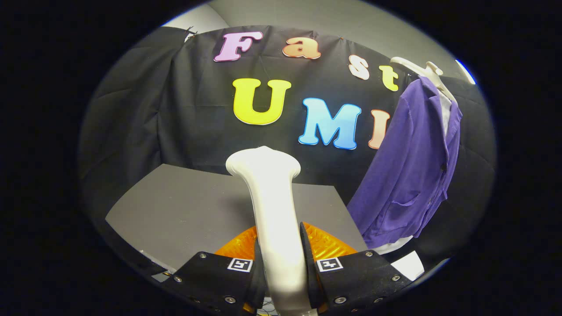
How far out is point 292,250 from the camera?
0.282ft

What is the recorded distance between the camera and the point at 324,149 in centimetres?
80.4

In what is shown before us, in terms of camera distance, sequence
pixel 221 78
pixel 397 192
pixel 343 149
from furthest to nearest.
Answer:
pixel 343 149, pixel 221 78, pixel 397 192

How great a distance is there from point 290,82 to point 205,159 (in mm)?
671

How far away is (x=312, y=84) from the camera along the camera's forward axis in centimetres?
66.8

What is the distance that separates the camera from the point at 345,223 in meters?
0.249

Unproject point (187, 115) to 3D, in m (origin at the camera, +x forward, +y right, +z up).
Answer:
(0.605, -0.529, 0.298)

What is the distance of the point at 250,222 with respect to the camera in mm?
229

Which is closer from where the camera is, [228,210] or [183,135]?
[228,210]

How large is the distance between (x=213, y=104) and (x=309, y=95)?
1.687 ft

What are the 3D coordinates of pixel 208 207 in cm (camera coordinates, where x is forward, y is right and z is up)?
(24.1, -14.9, -9.8)

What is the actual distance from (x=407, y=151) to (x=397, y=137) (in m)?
0.043

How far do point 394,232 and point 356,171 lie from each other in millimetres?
618

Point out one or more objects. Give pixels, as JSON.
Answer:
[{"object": "garment steamer", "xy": [270, 198]}, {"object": "white sheet", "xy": [410, 265]}, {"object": "black cloth wall", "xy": [144, 109]}, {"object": "white hanger", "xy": [426, 72]}, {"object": "purple jacket", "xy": [412, 171]}]

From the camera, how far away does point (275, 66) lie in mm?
610

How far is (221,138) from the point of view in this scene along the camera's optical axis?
705mm

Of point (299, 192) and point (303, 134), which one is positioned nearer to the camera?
point (299, 192)

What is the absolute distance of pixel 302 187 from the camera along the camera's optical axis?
36.4 centimetres
